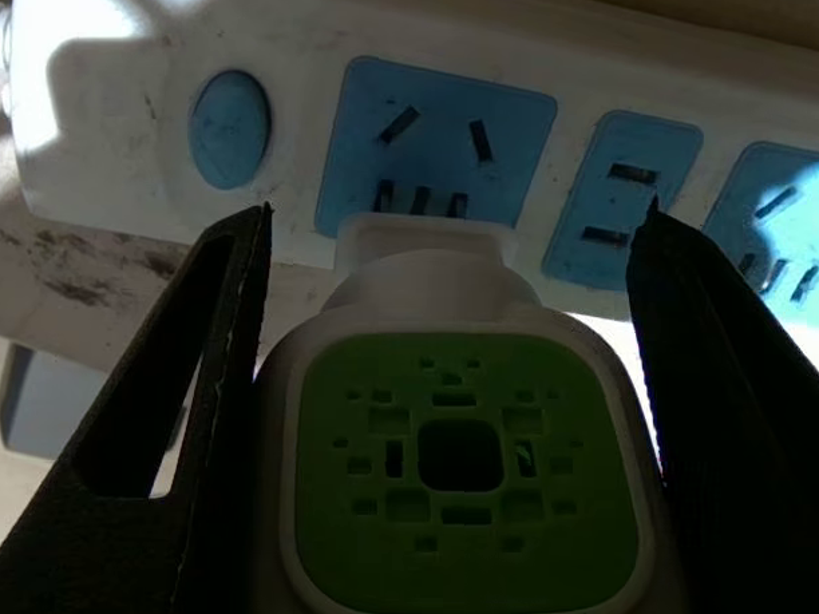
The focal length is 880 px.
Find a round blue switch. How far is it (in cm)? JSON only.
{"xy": [229, 127], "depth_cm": 14.4}
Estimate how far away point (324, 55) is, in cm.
13.7
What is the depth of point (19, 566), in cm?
7.0
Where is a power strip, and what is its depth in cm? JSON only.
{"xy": [285, 32], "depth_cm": 13.5}
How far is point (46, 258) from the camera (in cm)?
19.4
